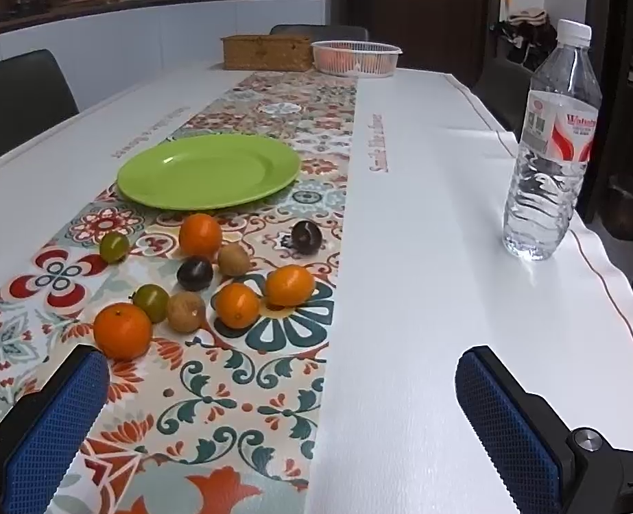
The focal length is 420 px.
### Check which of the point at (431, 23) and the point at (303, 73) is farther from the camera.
the point at (431, 23)

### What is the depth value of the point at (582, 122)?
about 11.4 inches

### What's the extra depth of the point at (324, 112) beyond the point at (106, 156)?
about 7.8 inches

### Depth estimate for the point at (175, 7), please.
about 73.0 inches

